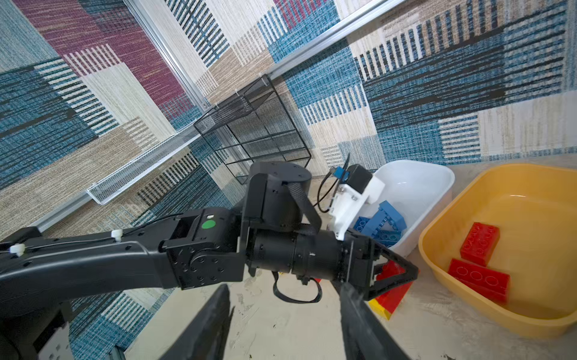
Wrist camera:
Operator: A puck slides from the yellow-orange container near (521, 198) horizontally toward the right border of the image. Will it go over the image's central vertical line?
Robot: No
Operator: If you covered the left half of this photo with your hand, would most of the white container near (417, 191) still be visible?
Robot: Yes
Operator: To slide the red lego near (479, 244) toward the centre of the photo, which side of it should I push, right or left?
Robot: Right
